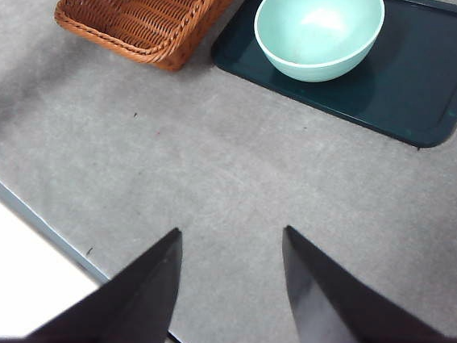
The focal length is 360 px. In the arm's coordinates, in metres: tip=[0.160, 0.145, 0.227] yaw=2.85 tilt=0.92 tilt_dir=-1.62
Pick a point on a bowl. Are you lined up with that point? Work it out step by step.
Bowl: pixel (320, 25)
Where the gripper would land if lowered vertically: (304, 308)
Gap right in the image ≈ 0.047 m
Gap up in the image ≈ 0.283 m
Image right, in the arm's axes = (cos(yaw), sin(yaw)) = (cos(2.85), sin(2.85)) = (-0.958, 0.287)
Image up, in the arm's axes = (-sin(yaw), cos(yaw)) = (-0.287, -0.958)
Move = gap right · image right + gap up · image up = 0.047 · (-0.958, 0.287) + 0.283 · (-0.287, -0.958) = (-0.126, -0.258) m
New position = tip + move = (0.160, 0.145) + (-0.126, -0.258) = (0.034, -0.113) m
Length of the move = √((-0.126)² + (-0.258)²) = 0.287 m
Lined up (within 0.02 m)? 0.287 ≥ 0.02, so no
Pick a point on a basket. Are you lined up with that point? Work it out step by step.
Basket: pixel (139, 16)
Where the gripper would land if lowered vertically: (304, 308)
Gap right in the image ≈ -0.180 m
Gap up in the image ≈ 0.359 m
Image right, in the arm's axes = (cos(yaw), sin(yaw)) = (cos(2.85), sin(2.85)) = (-0.958, 0.287)
Image up, in the arm's axes = (-sin(yaw), cos(yaw)) = (-0.287, -0.958)
Move = gap right · image right + gap up · image up = -0.180 · (-0.958, 0.287) + 0.359 · (-0.287, -0.958) = (0.069, -0.396) m
New position = tip + move = (0.160, 0.145) + (0.069, -0.396) = (0.229, -0.251) m
Length of the move = √(0.069² + (-0.396)²) = 0.402 m
Lined up (within 0.02 m)? 0.402 ≥ 0.02, so no
